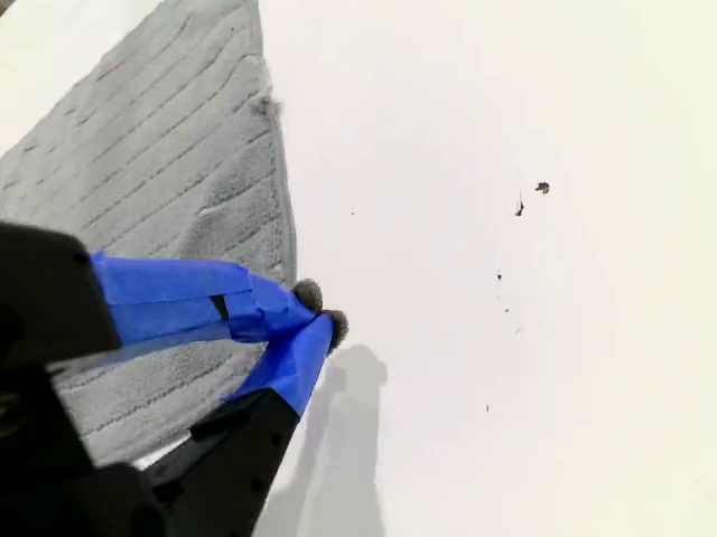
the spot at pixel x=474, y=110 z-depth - 7 in
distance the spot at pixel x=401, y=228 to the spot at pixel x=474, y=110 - 2 in
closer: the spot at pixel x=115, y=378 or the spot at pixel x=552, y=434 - The spot at pixel x=552, y=434
